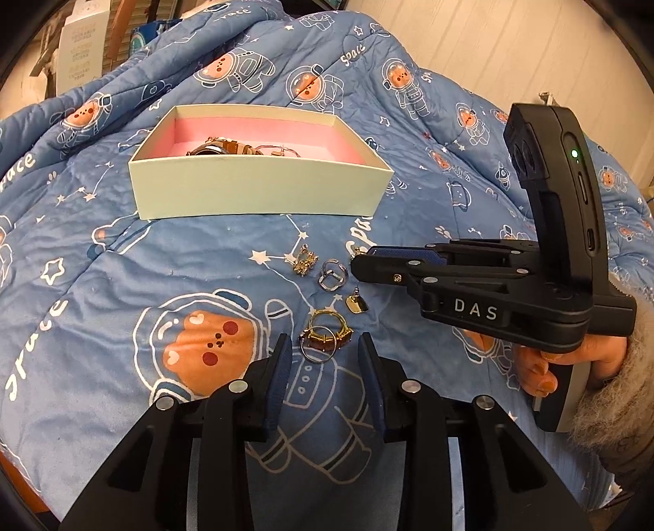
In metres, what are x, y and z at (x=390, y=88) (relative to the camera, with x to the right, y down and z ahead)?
(0.122, -0.357, 0.371)

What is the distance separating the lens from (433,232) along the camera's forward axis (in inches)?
9.58

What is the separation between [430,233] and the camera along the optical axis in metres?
0.238

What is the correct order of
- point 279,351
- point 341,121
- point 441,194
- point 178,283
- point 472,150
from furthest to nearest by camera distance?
point 472,150 → point 441,194 → point 341,121 → point 178,283 → point 279,351

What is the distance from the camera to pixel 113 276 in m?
0.108

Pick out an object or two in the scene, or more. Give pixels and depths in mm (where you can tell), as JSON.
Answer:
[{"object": "blue astronaut quilt", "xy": [122, 286], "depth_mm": 107}, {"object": "pale green box", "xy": [257, 189], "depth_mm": 165}, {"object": "gold heart stud", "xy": [357, 304], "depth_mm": 154}, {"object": "gold floral earring", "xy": [304, 261], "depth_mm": 162}, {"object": "silver ring", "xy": [324, 339]}]

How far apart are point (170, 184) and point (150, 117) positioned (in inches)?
8.65

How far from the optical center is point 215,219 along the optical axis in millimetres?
166

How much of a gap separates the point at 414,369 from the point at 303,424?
0.238 ft

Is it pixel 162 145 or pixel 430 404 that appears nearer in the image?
pixel 430 404

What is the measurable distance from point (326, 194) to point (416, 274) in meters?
0.098

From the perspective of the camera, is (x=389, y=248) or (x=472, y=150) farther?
(x=472, y=150)

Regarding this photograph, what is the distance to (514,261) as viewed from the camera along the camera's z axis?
11.6 centimetres

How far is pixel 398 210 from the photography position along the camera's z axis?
24.5 cm

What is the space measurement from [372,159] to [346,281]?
12.2 cm

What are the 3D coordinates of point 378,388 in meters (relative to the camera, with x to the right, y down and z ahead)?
(0.018, 0.039, 0.078)

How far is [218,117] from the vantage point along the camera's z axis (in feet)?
0.737

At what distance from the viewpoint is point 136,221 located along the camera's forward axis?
141 millimetres
